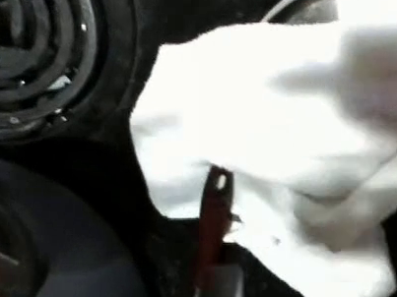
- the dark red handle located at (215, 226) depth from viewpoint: 456mm
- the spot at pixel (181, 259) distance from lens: 502mm
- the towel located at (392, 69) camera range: 367mm
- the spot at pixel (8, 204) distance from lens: 323mm
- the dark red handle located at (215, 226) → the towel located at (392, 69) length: 155mm
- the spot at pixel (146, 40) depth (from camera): 440mm
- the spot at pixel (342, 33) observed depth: 379mm
